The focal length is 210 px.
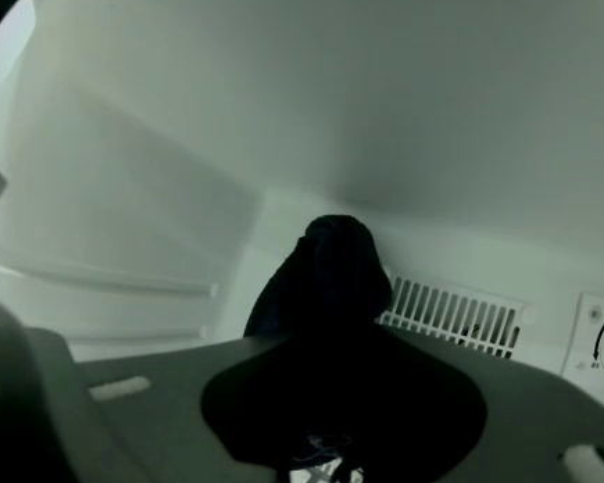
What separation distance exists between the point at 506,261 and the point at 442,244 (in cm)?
4.0

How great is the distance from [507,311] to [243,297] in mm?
191

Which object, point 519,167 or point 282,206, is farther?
point 282,206

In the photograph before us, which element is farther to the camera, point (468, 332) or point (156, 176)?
point (156, 176)

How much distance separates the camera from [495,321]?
0.084 metres

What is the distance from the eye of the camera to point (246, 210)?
18.3cm

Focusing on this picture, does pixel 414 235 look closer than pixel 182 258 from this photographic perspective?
Yes

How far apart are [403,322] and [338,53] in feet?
0.438

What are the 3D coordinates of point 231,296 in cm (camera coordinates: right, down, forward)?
(-6.4, 4.9, 18.8)

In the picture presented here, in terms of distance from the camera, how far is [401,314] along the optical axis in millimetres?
116

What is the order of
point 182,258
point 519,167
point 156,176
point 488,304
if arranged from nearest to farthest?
point 519,167 < point 488,304 < point 156,176 < point 182,258

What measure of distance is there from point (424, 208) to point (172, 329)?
0.200 metres

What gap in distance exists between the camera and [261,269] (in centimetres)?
17.7

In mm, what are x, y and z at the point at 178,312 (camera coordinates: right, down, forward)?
(-100, 57, 161)

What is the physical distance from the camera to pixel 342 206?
5.44 inches

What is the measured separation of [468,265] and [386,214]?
0.195 feet

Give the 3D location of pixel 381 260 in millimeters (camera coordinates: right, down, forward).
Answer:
(50, 13, 129)

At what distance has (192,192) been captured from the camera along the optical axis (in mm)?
147

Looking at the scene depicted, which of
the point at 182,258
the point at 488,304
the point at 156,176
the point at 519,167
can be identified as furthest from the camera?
the point at 182,258

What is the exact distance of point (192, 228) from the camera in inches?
6.10

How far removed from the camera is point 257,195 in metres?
0.182

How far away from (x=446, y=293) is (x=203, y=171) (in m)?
0.182

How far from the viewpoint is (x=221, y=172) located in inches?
6.07
